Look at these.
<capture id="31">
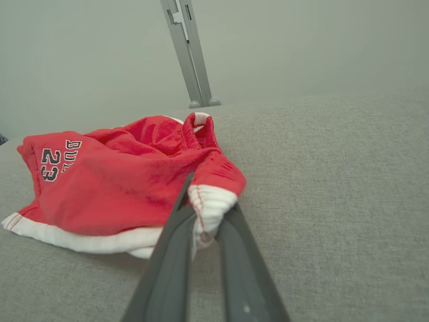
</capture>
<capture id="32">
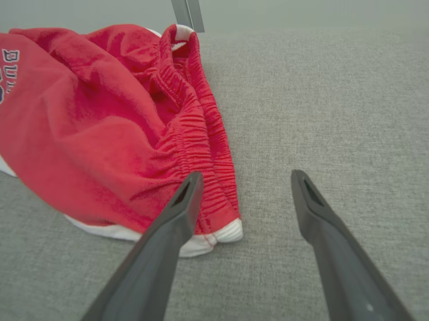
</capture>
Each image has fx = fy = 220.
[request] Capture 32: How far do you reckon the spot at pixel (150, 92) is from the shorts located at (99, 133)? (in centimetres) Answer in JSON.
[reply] {"answer_cm": 6.5}
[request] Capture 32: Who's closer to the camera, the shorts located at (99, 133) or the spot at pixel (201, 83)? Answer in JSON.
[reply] {"answer": "shorts located at (99, 133)"}
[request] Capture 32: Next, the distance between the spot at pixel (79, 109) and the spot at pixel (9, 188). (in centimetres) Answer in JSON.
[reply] {"answer_cm": 8.1}
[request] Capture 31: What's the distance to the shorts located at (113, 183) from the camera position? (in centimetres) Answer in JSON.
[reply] {"answer_cm": 16.2}
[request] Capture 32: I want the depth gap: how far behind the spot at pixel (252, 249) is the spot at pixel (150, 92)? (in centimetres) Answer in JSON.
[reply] {"answer_cm": 6.7}
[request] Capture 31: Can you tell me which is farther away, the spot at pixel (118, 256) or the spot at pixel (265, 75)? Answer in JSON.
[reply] {"answer": "spot at pixel (265, 75)"}
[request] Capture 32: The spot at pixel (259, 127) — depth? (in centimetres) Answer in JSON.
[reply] {"answer_cm": 16.1}
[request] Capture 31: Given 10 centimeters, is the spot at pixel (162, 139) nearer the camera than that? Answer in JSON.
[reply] {"answer": false}
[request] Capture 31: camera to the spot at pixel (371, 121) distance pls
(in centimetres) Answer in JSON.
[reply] {"answer_cm": 26.0}
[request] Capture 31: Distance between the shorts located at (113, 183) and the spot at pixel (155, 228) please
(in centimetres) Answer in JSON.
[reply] {"answer_cm": 4.7}
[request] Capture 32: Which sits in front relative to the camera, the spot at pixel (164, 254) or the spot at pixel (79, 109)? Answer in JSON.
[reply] {"answer": "spot at pixel (164, 254)"}
